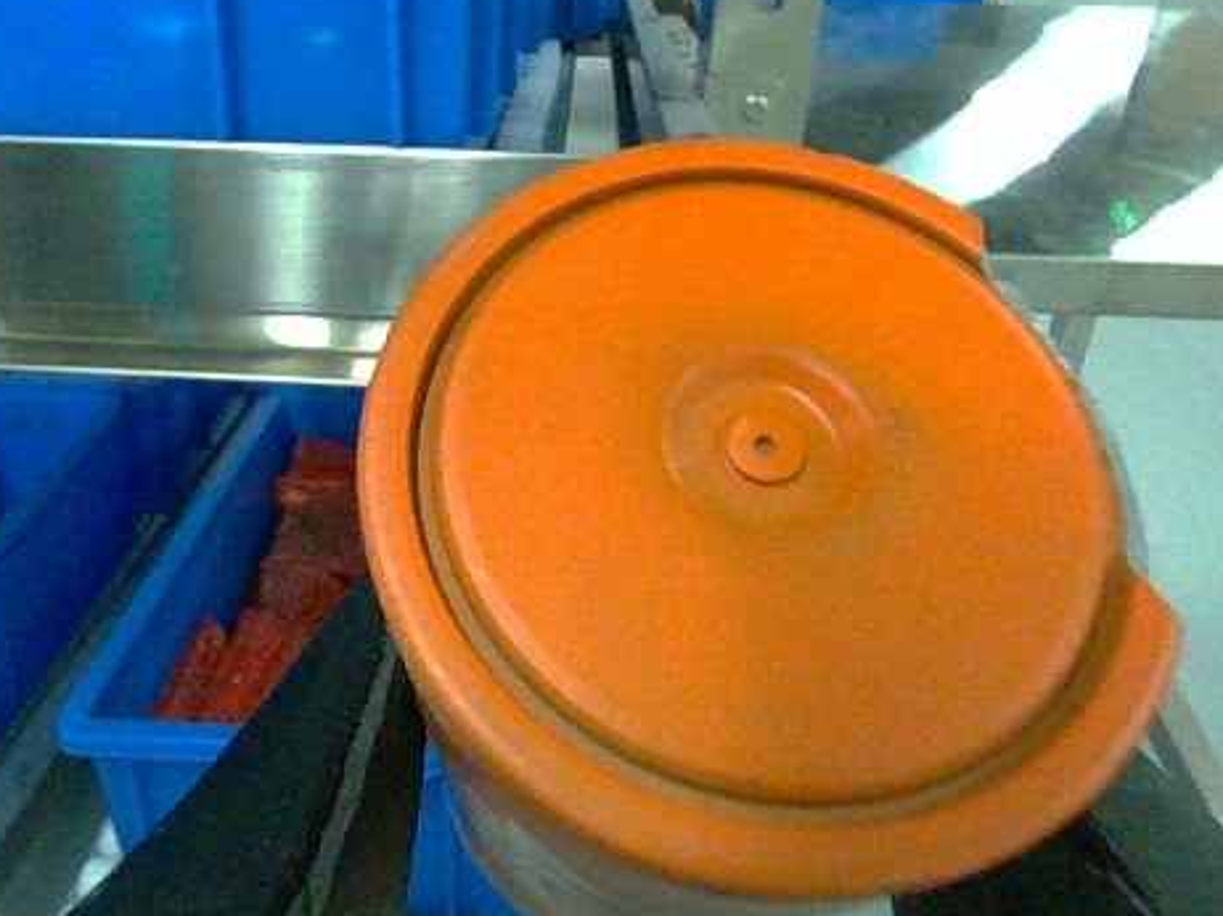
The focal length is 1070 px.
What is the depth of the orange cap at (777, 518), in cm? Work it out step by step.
True size ≈ 4.3 cm
Opposite edges: (402, 651), (1086, 409)
Size in the image = √((1086 − 402)² + (651 − 409)²) = 726 px
Depth = focal length × true size / size in the image = 1070 × 4.3 / 726 = 6.3 cm
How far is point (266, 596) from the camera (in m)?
0.921
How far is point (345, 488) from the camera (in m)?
1.013
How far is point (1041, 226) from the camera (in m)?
0.670
